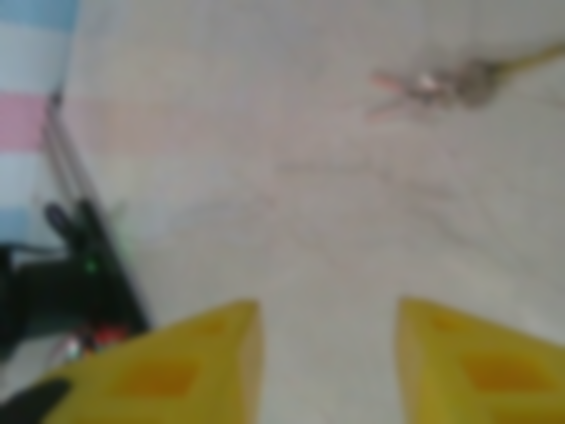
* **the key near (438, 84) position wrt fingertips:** 40 mm right, 13 mm up, 98 mm forward
